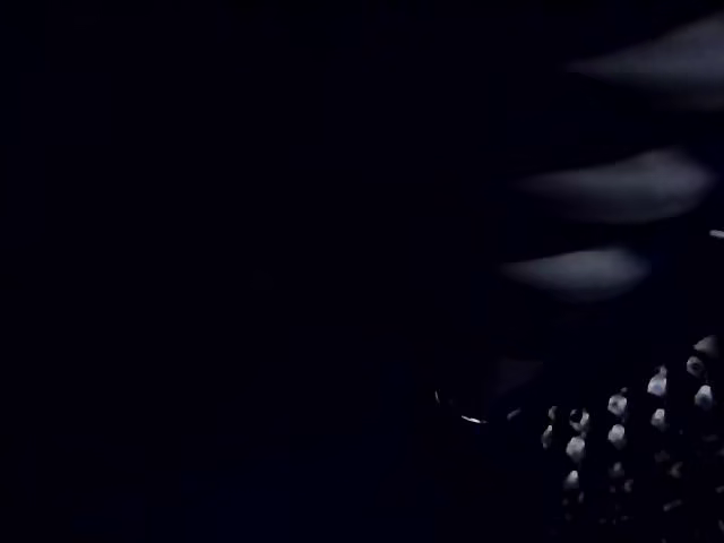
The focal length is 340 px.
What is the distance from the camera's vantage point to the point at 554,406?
83 mm
